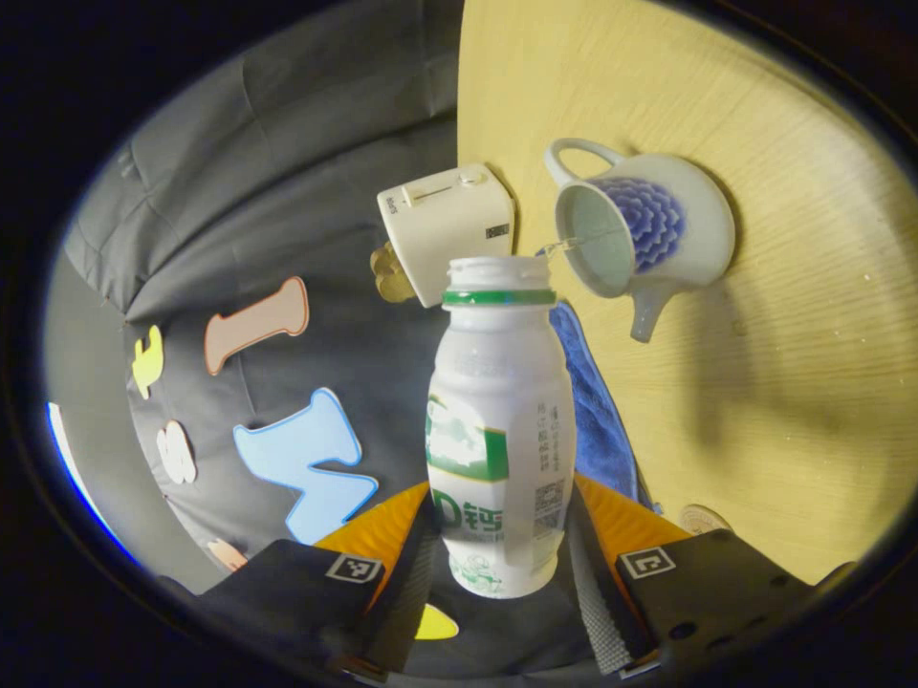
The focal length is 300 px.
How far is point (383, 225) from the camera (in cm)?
48.1
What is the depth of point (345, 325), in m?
0.519
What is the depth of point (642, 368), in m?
0.267
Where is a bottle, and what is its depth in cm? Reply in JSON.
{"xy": [498, 421], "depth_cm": 8.6}
